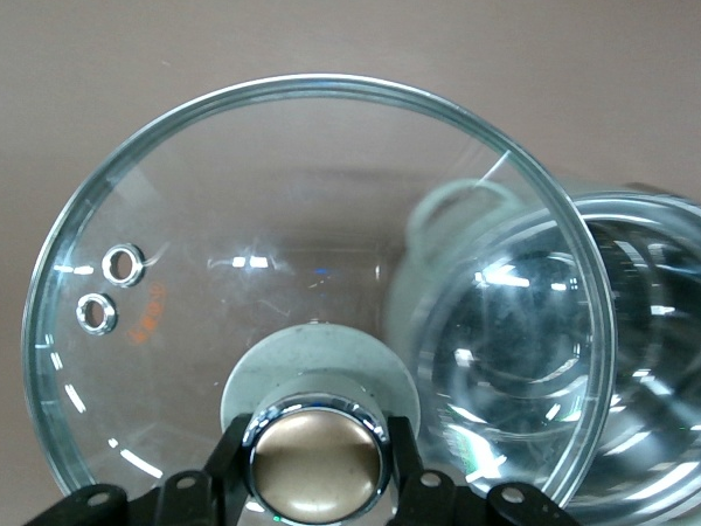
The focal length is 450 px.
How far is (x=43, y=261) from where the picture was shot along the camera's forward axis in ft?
0.574

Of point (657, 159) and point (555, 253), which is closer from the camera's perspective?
point (555, 253)

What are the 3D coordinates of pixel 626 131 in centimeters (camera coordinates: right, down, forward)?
(23.1, -11.0, 37.8)

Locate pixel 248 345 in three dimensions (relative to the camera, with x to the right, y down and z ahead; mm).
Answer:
(-61, 49, 270)

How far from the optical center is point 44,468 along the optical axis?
454 millimetres

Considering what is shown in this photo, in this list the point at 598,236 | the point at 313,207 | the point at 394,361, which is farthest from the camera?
the point at 313,207

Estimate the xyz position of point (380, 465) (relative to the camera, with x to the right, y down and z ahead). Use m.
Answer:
(0.009, 0.059, 0.130)

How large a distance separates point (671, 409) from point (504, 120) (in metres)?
0.257

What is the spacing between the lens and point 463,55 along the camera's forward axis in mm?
367

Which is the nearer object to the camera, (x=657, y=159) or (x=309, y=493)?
(x=309, y=493)

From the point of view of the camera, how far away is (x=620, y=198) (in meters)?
0.253

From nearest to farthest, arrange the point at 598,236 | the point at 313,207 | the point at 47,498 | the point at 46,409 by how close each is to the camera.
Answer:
the point at 46,409 < the point at 598,236 < the point at 313,207 < the point at 47,498

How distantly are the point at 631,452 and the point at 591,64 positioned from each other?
1.004 ft

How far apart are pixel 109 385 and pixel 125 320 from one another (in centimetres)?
3.1

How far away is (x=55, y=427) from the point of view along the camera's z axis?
19.1cm

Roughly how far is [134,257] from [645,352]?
366 mm

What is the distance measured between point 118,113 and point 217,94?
0.260 m

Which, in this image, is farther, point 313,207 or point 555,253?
point 313,207

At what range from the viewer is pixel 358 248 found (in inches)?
14.49

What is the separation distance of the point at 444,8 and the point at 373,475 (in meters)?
0.356

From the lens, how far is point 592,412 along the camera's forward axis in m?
0.195

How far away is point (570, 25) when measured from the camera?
0.362 m

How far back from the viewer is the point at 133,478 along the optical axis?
8.31 inches
